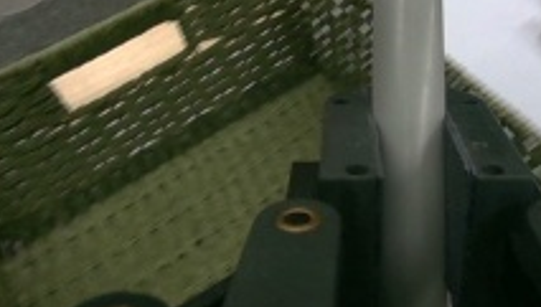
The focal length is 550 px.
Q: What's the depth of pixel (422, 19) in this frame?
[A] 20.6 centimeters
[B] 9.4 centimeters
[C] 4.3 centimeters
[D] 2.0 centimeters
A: [B] 9.4 centimeters
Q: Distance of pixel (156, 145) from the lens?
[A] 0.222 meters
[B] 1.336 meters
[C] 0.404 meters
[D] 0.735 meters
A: [C] 0.404 meters
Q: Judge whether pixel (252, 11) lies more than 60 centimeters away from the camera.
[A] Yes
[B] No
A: [B] No
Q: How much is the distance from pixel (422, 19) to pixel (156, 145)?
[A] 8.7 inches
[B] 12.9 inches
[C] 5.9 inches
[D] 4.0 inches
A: [B] 12.9 inches
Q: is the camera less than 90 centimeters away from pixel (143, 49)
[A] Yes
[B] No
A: [A] Yes
